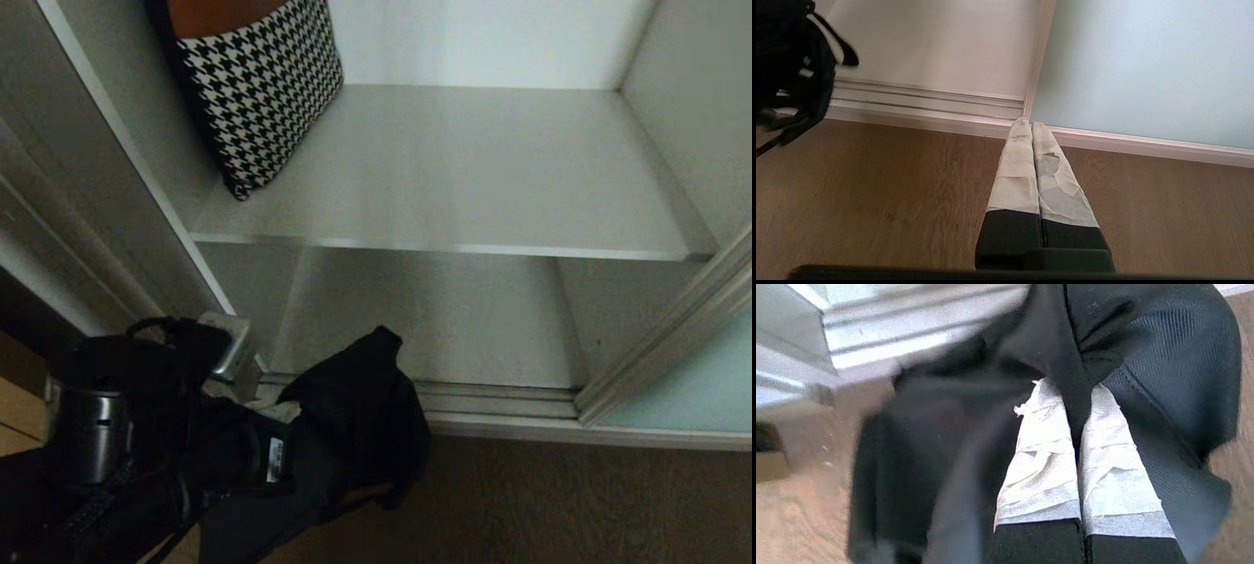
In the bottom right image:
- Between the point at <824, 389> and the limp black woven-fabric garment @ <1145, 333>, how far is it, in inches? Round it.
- 23 inches
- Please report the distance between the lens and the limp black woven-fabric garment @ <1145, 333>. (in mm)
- 117 millimetres
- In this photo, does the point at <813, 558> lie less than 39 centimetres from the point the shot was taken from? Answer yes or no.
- No
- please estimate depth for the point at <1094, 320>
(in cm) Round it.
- 13 centimetres
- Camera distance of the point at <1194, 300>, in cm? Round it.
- 11 centimetres
